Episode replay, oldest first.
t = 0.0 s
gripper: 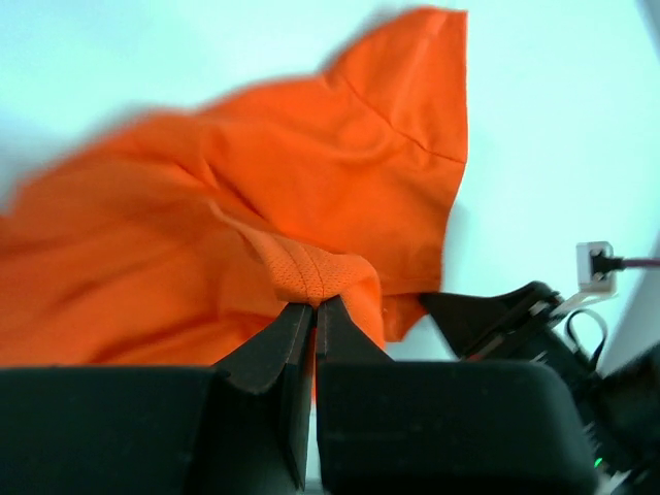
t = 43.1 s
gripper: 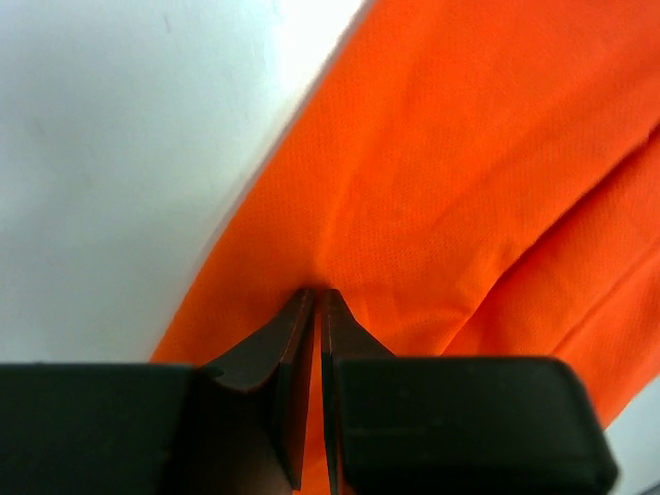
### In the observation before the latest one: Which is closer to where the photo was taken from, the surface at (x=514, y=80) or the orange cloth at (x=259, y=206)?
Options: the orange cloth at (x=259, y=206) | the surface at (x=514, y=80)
the orange cloth at (x=259, y=206)

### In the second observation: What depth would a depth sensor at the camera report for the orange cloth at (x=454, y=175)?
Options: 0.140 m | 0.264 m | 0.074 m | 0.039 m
0.140 m

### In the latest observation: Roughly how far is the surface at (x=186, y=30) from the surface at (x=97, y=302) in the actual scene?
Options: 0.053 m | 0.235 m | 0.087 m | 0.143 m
0.087 m

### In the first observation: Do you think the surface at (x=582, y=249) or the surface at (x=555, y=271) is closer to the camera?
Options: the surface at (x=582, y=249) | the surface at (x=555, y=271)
the surface at (x=582, y=249)

